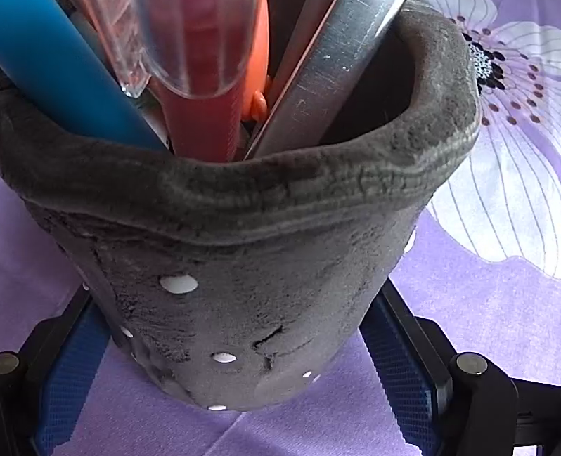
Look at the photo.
How far from the camera would you say the spot at pixel (170,327) is?
Options: 127 mm | 68 mm

68 mm

how far away is the spot at pixel (131,194) from the camera in this shot
Options: 42 mm | 71 mm

42 mm

If I drew a straight line from the spot at pixel (103,453) to the spot at pixel (131,194), how long would it be?
Options: 189 mm | 101 mm

101 mm

Please compare the spot at pixel (11,205) and the spot at pixel (206,396) and say which is nearer to the camera.
Options: the spot at pixel (206,396) | the spot at pixel (11,205)

the spot at pixel (206,396)

How far is the spot at pixel (223,396) away from the spot at pixel (170,327)?
Options: 19 mm | 28 mm | 40 mm

40 mm

For the spot at pixel (223,396) and the spot at pixel (165,308), how much farther from the camera is the first?
Options: 56 mm | 37 mm

37 mm

Can you measure the spot at pixel (206,396) to the spot at pixel (11,205)?
Options: 68 mm | 115 mm

115 mm

